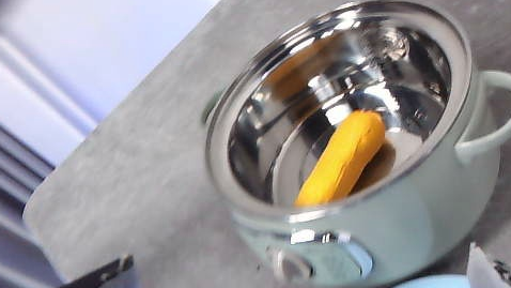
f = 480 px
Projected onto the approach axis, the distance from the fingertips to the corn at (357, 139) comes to thirty centimetres.
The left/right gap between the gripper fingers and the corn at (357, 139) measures five centimetres to the right.
